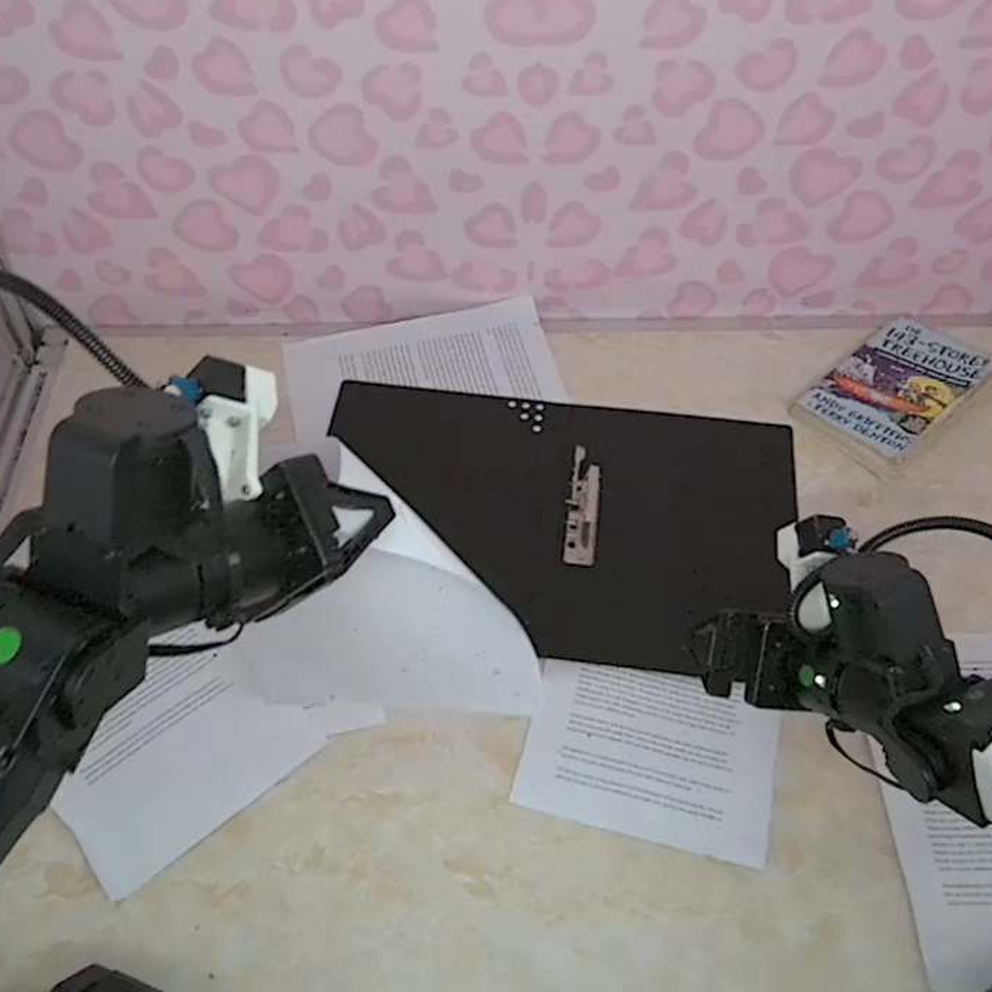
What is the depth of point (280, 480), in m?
0.579
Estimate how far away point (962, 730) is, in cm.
63.9
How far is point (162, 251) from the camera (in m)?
1.187
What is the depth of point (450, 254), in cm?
119.9
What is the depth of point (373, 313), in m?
1.249
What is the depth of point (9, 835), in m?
0.448
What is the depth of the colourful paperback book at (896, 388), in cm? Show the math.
Endpoints: (850, 342), (942, 434)
Physical size: about 14.8 cm
Apparent size = sqrt((942 - 850)^2 + (434 - 342)^2) = 130 px
Focal length: about 1070 px
Depth = focal length * physical size / apparent size = 1070 * 14.8 / 130 = 121.8 cm
